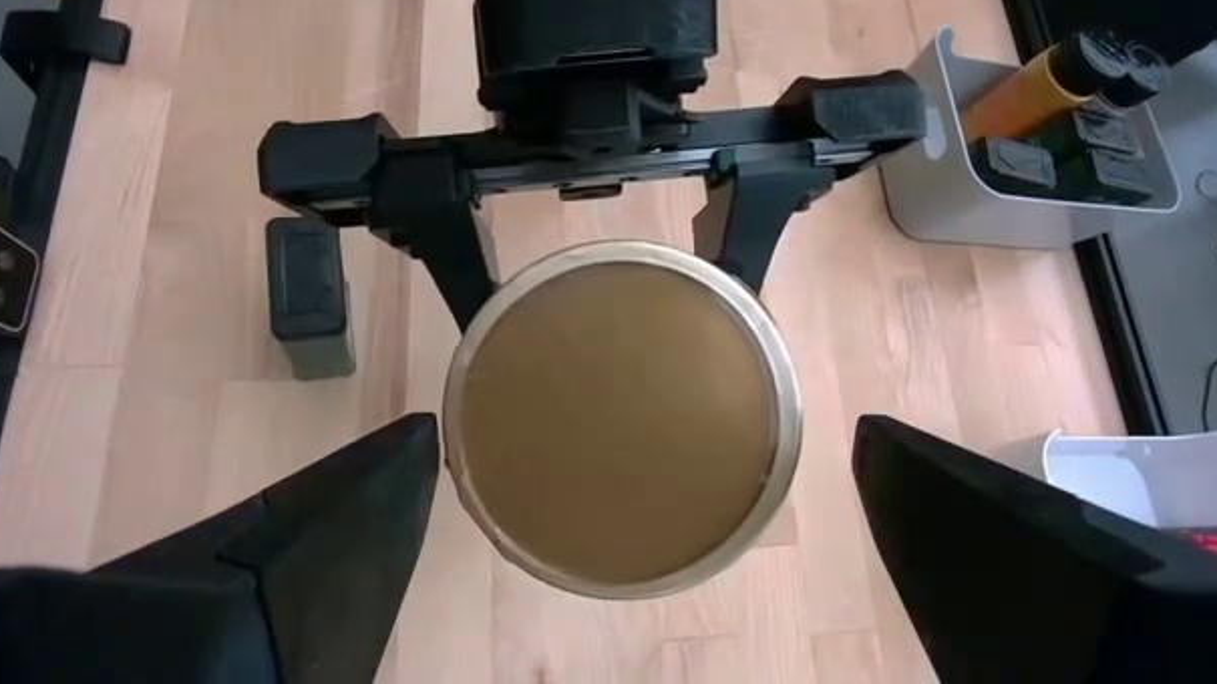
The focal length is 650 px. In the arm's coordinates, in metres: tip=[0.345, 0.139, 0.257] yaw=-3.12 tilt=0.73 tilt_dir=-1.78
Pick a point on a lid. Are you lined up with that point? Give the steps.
Lid: at (622, 421)
Where the gripper would land if it went straight down: (649, 436)
Offset right in the image ≈ -0.005 m
Offset up in the image ≈ 0.002 m
Image right, in the arm's axes = (cos(yaw), sin(yaw)) = (cos(-3.12), sin(-3.12)) = (-1.000, -0.022)
Image up, in the arm's axes = (-sin(yaw), cos(yaw)) = (0.022, -1.000)
Move = offset right × image right + offset up × image up = -0.005 × (-1.000, -0.022) + 0.002 × (0.022, -1.000) = (0.005, -0.002) m
Target = tip + move = (0.345, 0.139) + (0.005, -0.002) = (0.350, 0.137) m
Length of the move = √(0.005² + (-0.002)²) = 0.005 m
Lined up (within 0.02 m)? 0.005 < 0.02, so yes
